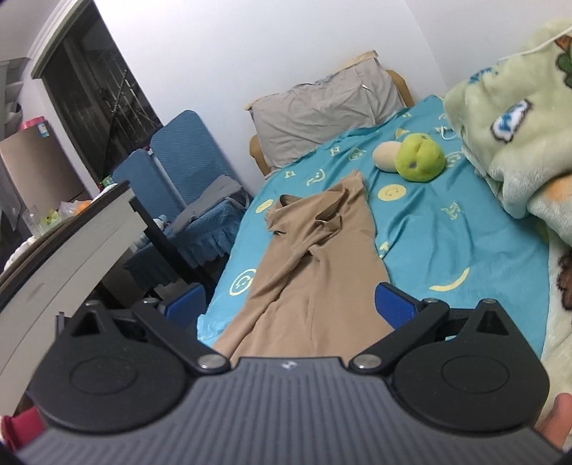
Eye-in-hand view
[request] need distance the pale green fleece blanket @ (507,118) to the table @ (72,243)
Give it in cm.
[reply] I get 100.0 centimetres.
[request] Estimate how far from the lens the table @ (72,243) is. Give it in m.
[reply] The table @ (72,243) sits about 0.577 metres away.
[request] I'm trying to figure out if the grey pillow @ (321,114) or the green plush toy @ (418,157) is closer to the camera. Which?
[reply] It's the green plush toy.
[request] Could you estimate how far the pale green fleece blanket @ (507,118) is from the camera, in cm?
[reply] I'd say 24.4 centimetres.
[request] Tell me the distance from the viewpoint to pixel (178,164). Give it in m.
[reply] I'd say 1.469 metres.
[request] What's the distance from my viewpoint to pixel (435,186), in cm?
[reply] That's 51.3 centimetres.
